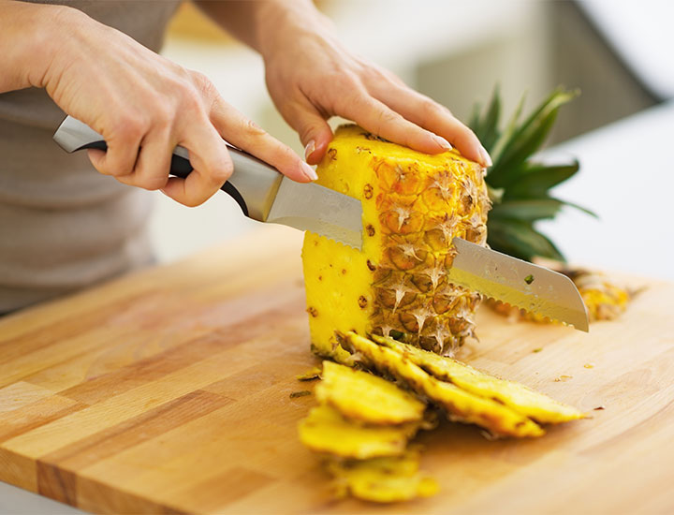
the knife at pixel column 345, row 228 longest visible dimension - 313 millimeters
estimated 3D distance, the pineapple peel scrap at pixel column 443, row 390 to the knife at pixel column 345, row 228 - 126 millimeters
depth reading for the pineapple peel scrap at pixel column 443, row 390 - 614 millimeters
